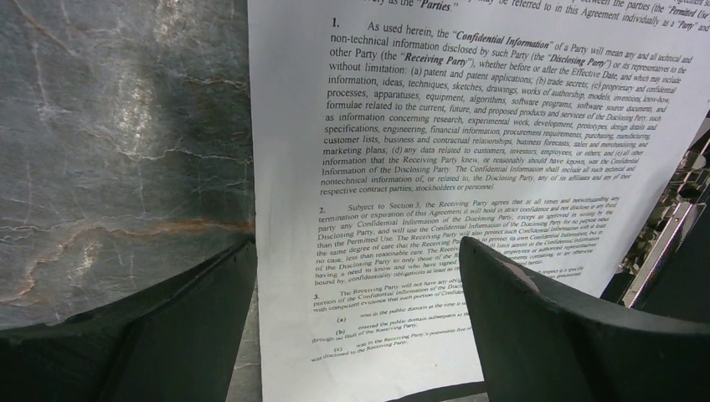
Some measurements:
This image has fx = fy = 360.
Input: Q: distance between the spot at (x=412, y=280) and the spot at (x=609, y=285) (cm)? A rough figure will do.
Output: ~14 centimetres
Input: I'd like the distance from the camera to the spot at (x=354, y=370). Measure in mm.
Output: ~208 millimetres
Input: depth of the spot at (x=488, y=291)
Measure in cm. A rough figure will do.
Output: ~11 centimetres
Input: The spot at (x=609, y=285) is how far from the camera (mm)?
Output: ~232 millimetres
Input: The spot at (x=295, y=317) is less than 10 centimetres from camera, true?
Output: nope
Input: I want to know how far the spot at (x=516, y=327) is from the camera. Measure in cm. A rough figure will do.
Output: ~9 centimetres
